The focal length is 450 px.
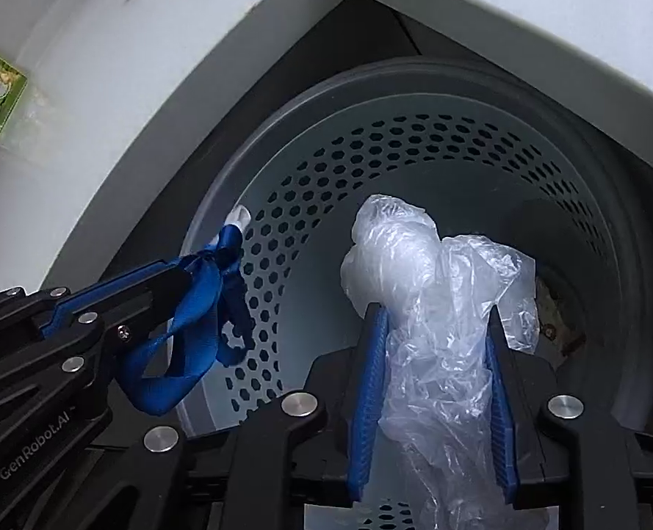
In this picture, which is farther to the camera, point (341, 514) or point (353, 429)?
point (341, 514)

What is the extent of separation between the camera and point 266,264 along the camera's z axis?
32.4 centimetres

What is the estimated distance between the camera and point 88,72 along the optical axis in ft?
1.126

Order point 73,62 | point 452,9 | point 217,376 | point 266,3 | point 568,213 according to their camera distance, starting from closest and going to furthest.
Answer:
point 452,9
point 266,3
point 568,213
point 217,376
point 73,62

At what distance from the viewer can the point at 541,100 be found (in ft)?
0.542

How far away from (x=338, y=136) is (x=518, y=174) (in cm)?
11.4

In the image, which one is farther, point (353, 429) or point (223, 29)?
point (223, 29)

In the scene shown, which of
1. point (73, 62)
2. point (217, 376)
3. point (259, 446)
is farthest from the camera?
point (73, 62)

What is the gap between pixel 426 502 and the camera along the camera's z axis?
100 mm

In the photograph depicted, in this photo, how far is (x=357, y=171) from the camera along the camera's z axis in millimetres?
307

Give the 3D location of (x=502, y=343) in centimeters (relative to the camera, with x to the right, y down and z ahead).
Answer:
(3.9, 1.8, 9.6)

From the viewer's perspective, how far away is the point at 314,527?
208 mm

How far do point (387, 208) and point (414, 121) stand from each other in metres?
0.137

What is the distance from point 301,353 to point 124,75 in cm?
24.3

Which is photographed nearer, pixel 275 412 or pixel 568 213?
pixel 275 412

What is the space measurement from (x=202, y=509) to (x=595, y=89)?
14.5cm

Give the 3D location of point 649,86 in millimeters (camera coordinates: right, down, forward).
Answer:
(80, -45, 86)

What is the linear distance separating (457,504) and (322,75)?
9.52 inches

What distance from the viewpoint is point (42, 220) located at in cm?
28.4

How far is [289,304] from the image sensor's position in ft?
1.129

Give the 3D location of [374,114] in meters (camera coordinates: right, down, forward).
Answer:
(0.026, -0.088, 0.254)

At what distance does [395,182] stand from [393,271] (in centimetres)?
20.7

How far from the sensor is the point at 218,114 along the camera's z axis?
0.244 meters
